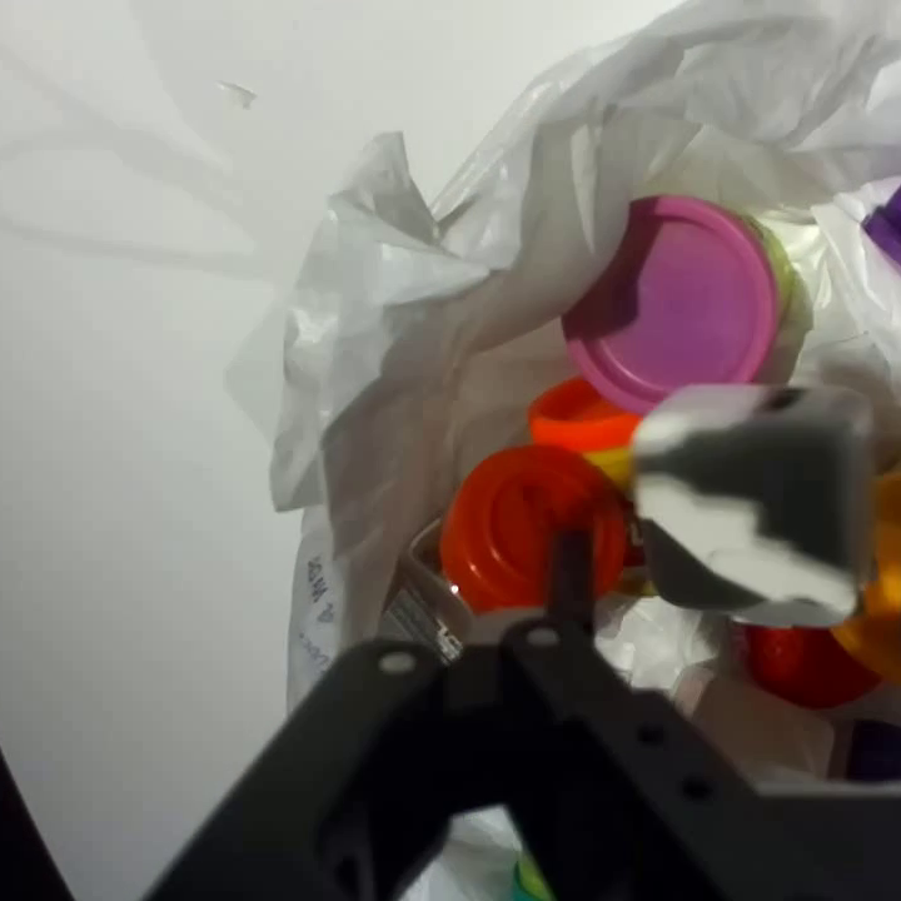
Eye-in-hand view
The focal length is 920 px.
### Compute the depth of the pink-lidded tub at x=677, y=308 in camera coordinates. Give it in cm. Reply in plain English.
The depth is 20.7 cm.

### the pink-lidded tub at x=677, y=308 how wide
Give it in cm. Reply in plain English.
4.2 cm or so.

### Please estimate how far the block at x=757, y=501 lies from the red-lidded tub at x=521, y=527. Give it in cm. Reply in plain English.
6.5 cm or so.

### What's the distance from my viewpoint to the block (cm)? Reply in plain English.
That's 16.6 cm.

